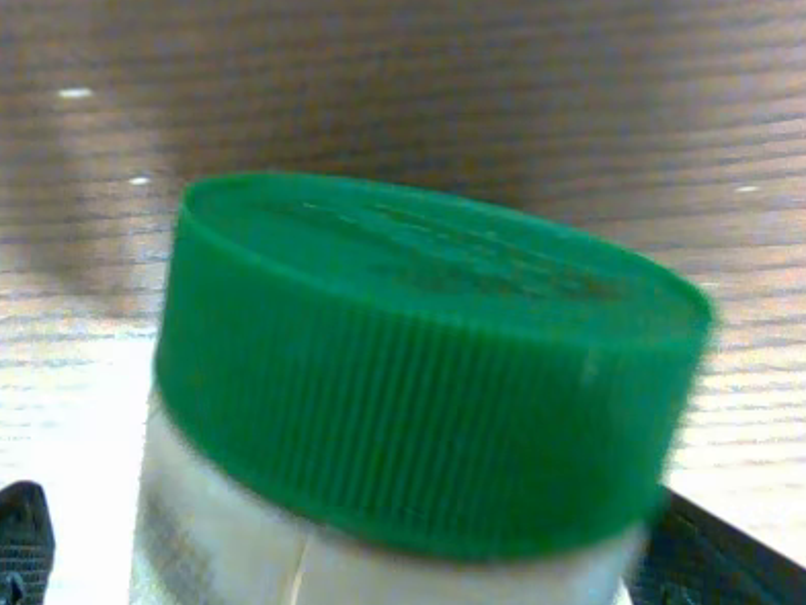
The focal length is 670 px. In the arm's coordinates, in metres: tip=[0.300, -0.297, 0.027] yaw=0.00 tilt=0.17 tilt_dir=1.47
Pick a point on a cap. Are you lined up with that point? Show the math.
Cap: at (429, 359)
Where the gripper would land: (324, 415)
Offset right in the picture ≈ 0.010 m
Offset up in the picture ≈ 0.034 m
Picture right, in the arm's axes = (cos(yaw), sin(yaw)) = (cos(0.00), sin(0.00)) = (1.000, 0.000)
Picture up, in the arm's axes = (-sin(yaw), cos(yaw)) = (0.000, 1.000)
Move = offset right × picture right + offset up × picture up = 0.010 × (1.000, 0.000) + 0.034 × (0.000, 1.000) = (0.010, 0.034) m
Target = tip + move = (0.300, -0.297) + (0.010, 0.034) = (0.310, -0.263) m
Distance to move = √(0.010² + 0.034²) = 0.035 m
Lined up (within 0.02 m)? 0.035 ≥ 0.02, so no
